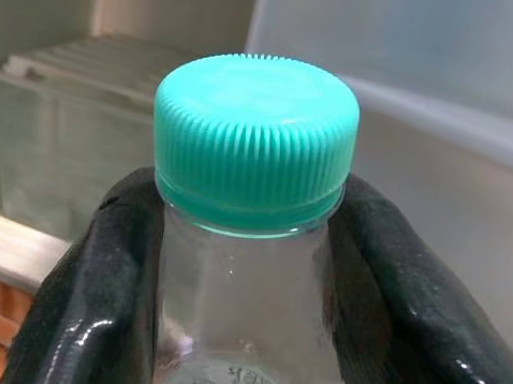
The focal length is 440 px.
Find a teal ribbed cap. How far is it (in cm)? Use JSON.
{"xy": [255, 132], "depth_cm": 6.0}
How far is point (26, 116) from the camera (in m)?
0.534
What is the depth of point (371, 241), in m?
0.066
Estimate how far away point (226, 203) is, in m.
0.064
